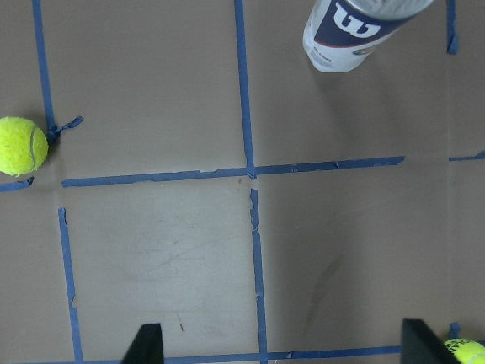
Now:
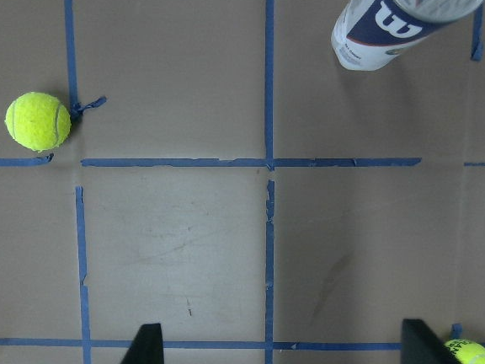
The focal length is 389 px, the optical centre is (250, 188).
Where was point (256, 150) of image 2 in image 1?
[236, 159]
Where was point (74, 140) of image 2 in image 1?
[53, 162]
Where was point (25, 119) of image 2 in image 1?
[0, 144]
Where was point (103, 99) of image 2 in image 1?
[80, 118]
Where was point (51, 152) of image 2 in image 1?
[31, 176]
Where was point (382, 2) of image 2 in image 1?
[337, 3]
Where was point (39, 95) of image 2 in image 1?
[13, 120]
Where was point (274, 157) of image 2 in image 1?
[255, 165]
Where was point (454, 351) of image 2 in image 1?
[452, 352]
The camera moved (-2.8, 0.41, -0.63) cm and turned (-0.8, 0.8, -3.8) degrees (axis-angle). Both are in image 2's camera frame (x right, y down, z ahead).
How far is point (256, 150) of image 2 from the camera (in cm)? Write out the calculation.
Same point in image 1: (236, 159)
Lens distortion: small
With the camera's turn undone = (236, 159) rotated by (0.8, -0.8, 3.8) degrees = (233, 152)
Shift in x = 233 - 256 = -23 px
Pixels from centre = 233 - 250 = -17 px
Depth = (focal length · move right - pixels from centre · move ahead) / shift = (389 · (-2.8) - (-17) · (-0.63)) / (-23) = (-1089.2 - 10.71) / (-23) = -1099.91 / (-23) = 47.8 cm
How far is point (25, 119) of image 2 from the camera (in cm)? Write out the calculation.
Same point in image 1: (0, 144)
Lens distortion: small
With the camera's turn undone = (0, 144) rotated by (0.8, -0.8, 3.8) degrees = (-5, 121)
Shift in x = -5 - 25 = -30 px
Pixels from centre = -5 - 250 = -255 px
Depth = (focal length · move right - pixels from centre · move ahead) / shift = (389 · (-2.8) - (-255) · (-0.63)) / (-30) = (-1089.2 - 160.65) / (-30) = -1249.85 / (-30) = 41.7 cm
